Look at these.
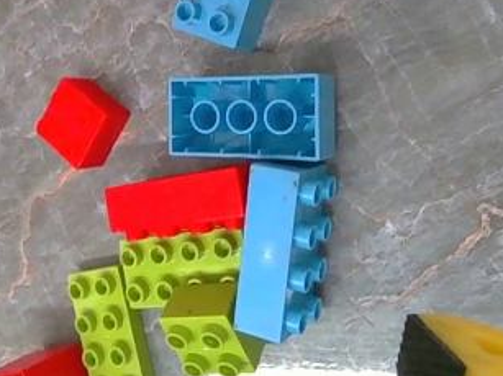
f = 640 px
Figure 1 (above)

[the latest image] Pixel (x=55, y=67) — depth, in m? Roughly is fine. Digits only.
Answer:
0.31
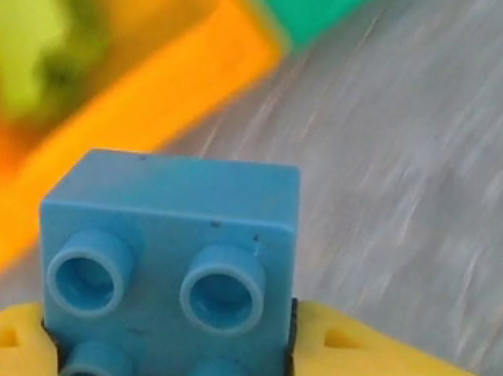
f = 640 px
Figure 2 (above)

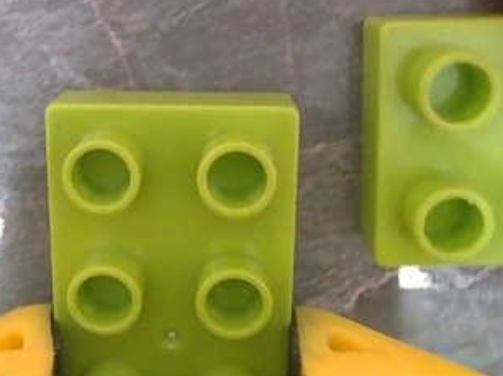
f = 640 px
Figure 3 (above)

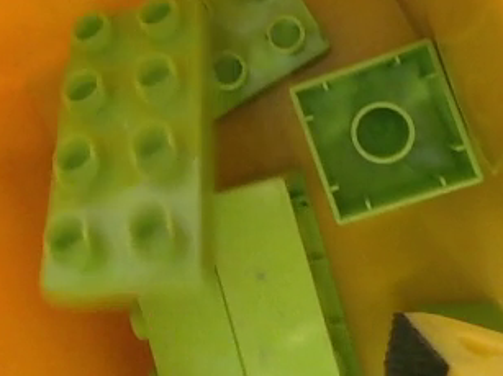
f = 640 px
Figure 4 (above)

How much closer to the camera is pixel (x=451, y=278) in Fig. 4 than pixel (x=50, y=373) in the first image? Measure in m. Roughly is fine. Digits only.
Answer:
0.14
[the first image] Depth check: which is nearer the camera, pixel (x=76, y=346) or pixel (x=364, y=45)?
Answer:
pixel (x=364, y=45)
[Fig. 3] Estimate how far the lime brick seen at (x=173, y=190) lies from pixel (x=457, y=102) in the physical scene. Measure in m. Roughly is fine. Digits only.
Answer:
0.04
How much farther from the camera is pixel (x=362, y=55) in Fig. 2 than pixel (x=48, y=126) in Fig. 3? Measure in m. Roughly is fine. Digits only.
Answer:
0.17
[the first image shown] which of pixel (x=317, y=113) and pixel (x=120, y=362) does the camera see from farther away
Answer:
pixel (x=120, y=362)
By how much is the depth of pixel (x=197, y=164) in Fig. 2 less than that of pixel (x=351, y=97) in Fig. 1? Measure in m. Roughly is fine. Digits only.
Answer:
0.16
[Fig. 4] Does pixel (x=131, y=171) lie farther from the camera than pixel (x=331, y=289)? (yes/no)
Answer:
No
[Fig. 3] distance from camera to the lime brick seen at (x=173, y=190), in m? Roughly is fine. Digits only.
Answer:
0.08
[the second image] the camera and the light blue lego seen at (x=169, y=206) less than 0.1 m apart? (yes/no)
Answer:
Yes
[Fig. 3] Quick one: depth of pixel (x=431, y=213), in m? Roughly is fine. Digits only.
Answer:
0.08
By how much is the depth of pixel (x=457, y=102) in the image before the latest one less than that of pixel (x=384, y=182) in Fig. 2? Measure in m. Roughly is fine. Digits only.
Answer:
0.16
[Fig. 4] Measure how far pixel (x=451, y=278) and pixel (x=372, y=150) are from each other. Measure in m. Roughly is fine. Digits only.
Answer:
0.04
